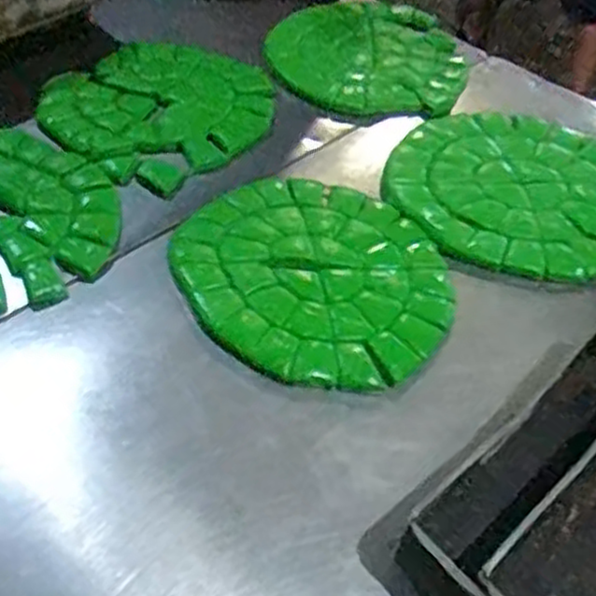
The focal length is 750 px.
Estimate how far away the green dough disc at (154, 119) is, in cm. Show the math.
Edge pixels: (47, 82), (258, 141)
Real span ≈ 31.0 cm
Span in pixels = √((258 − 47)² + (141 − 82)²) = 219 px
Depth = focal length × real span / span in pixels = 750 × 31.0 / 219 = 106.2 cm
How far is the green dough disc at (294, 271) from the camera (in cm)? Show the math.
Edge pixels: (175, 282), (450, 282)
Real span ≈ 31.5 cm
Span in pixels = 450 − 175 = 275 px
Depth = focal length × real span / span in pixels = 750 × 31.5 / 275 = 85.9 cm
